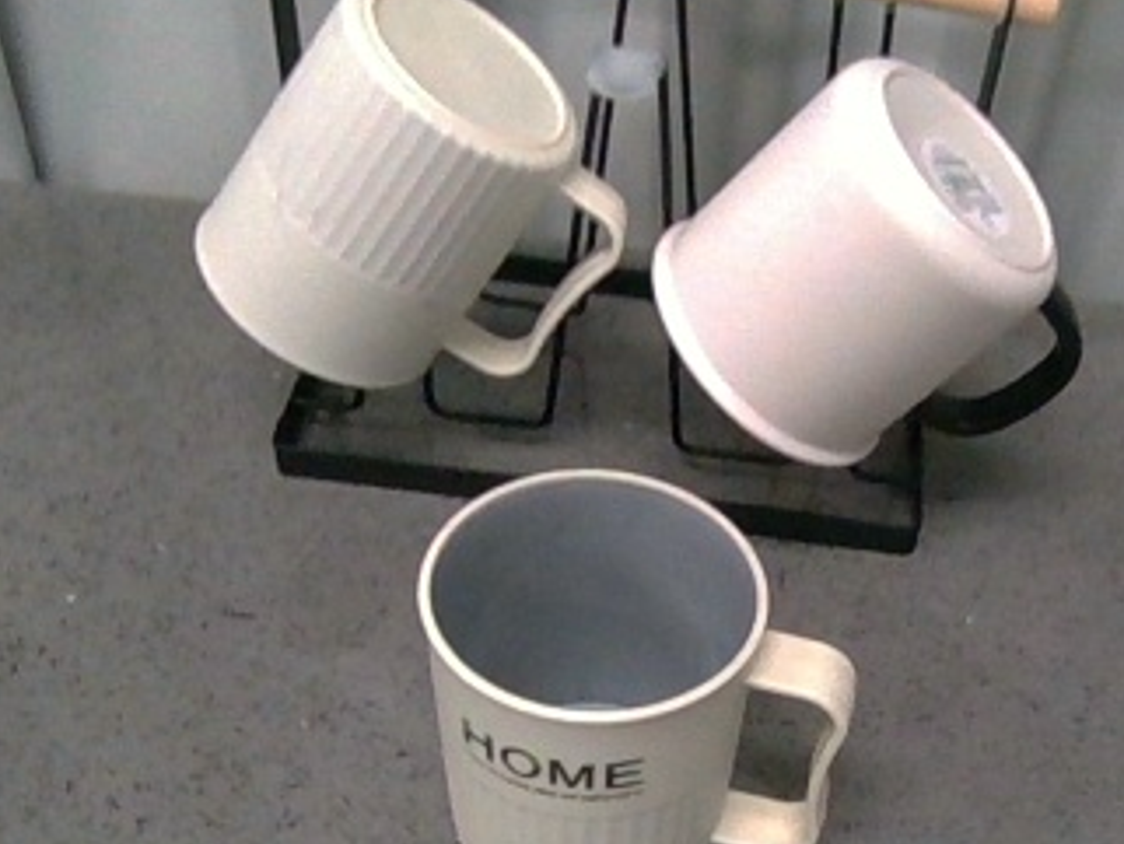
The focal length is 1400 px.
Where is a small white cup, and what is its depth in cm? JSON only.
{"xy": [873, 253], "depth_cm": 37.7}
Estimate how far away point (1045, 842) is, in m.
0.414
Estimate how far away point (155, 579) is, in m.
0.445
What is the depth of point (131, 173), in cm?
60.2
